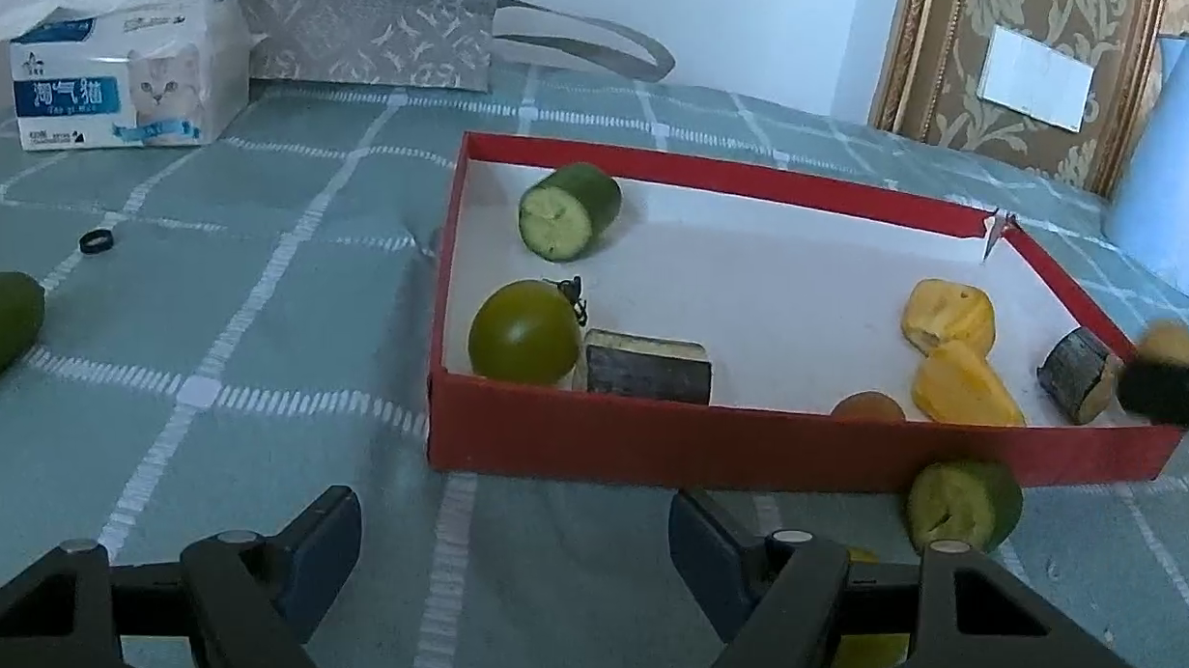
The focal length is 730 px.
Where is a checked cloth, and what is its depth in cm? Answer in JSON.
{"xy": [215, 303], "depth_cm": 25.1}
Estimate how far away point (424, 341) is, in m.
0.247
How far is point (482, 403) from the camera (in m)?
0.183
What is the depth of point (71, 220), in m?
0.288
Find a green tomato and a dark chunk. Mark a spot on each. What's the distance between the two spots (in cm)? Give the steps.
Green tomato: at (524, 332), depth: about 20.9 cm
Dark chunk: at (650, 366), depth: about 19.2 cm
Offset across the image: about 3.5 cm
Depth offset = 20.9 - 19.2 = 1.7 cm
Straight-line distance = sqrt(offset across the image^2 + depth offset^2) = sqrt(3.5^2 + 1.7^2) = 3.9 cm
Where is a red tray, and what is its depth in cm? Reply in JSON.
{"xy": [805, 433], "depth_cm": 18.9}
